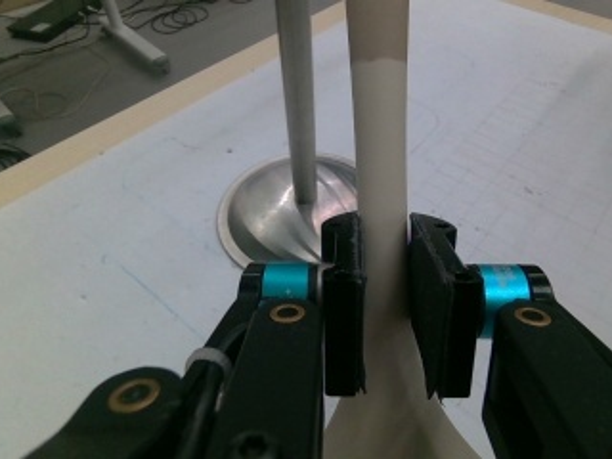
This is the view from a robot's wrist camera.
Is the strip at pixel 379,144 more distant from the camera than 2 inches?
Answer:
Yes
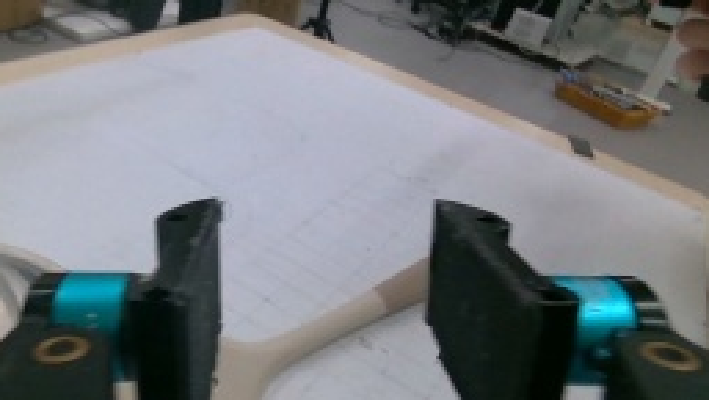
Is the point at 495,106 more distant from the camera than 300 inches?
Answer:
No
